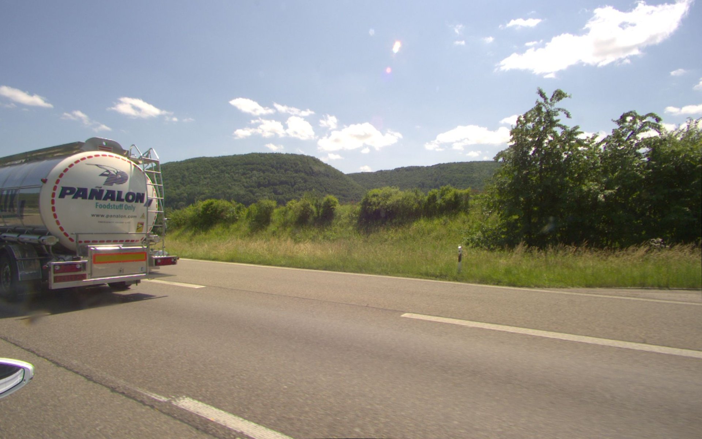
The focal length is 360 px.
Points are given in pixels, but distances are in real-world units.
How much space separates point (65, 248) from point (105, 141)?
233cm

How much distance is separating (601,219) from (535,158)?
168 inches

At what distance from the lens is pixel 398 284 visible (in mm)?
10445

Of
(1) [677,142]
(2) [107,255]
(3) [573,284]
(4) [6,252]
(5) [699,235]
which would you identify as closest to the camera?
(2) [107,255]

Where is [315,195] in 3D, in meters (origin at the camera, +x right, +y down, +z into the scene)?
(-3.78, -3.13, 37.55)

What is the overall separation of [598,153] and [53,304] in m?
20.5

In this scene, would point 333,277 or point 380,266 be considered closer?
point 333,277

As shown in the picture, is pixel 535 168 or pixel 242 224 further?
pixel 242 224

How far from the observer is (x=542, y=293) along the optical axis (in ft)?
30.2

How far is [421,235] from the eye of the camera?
27892mm

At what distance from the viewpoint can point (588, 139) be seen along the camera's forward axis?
56.4 ft

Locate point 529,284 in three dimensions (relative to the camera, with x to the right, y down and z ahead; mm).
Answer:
(5124, 1615, 10354)

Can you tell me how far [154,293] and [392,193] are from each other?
26.1 meters

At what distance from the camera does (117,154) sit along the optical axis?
765 centimetres

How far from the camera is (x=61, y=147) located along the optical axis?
26.2 ft

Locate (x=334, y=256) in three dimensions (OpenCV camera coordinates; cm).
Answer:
(-70, 121, 1486)

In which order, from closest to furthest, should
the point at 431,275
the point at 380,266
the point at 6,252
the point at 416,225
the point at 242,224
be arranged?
the point at 6,252 → the point at 431,275 → the point at 380,266 → the point at 416,225 → the point at 242,224

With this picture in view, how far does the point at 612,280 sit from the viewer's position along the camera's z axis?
10620 millimetres

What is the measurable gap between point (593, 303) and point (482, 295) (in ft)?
7.40

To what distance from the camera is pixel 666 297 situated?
8878 mm

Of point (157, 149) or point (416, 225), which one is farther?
point (416, 225)

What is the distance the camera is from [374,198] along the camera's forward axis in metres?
32.1

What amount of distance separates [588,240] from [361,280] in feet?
41.4
